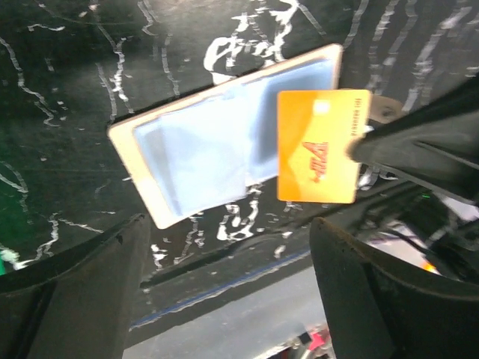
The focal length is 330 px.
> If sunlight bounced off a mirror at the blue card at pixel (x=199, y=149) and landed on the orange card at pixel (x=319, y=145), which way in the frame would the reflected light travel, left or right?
Right
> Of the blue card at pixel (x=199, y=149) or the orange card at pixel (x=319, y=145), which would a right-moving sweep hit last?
The orange card
